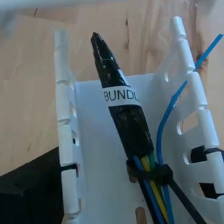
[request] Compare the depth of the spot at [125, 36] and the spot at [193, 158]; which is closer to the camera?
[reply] The spot at [193, 158].
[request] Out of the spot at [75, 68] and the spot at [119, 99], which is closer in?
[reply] The spot at [119, 99].
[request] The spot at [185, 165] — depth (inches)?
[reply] Approx. 3.8 inches.
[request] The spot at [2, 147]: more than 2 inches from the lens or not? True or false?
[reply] True.
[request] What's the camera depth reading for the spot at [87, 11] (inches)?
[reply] Approx. 5.6 inches.
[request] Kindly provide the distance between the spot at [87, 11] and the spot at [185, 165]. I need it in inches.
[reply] Approx. 4.6 inches.
